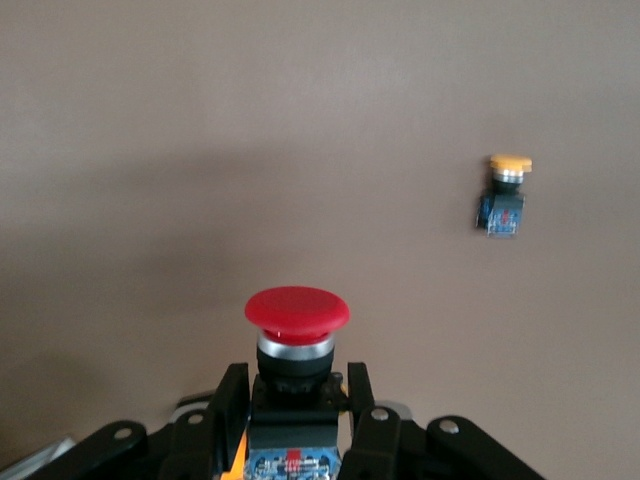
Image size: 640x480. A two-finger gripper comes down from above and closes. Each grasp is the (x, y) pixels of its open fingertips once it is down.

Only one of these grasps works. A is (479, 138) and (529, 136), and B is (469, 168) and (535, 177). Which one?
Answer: B

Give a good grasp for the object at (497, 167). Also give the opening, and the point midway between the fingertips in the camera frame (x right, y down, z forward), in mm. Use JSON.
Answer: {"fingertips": [[475, 190], [524, 210]], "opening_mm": 62, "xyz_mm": [189, -43, 409]}

